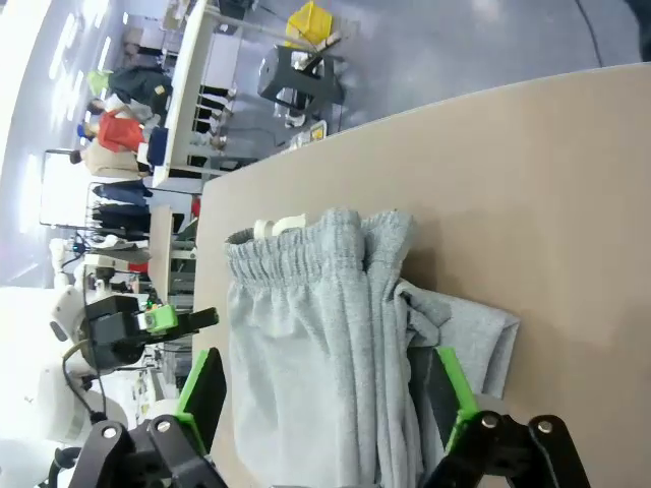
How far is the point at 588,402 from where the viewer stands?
134 mm

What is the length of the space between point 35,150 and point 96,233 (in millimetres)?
1867

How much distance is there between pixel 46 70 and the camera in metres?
3.41

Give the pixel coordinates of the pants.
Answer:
(315, 356)

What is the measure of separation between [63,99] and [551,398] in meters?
6.63

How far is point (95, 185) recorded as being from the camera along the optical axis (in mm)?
3581

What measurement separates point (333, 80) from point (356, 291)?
1988 millimetres

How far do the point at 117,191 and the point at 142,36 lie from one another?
351.1 cm

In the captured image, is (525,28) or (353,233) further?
(525,28)

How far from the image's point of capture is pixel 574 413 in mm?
139

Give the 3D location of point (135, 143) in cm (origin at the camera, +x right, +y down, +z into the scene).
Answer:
(-194.1, -112.4, 330.5)

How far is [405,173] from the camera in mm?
256

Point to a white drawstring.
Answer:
[280,225]

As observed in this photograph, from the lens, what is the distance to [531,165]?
0.559 ft

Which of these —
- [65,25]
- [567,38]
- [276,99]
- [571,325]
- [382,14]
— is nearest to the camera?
[571,325]

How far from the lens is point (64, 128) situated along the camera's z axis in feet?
15.68

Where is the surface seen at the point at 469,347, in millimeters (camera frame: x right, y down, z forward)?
(80, 52, 190)

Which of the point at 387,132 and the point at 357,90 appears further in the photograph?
the point at 357,90

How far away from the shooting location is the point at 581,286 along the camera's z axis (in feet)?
0.48
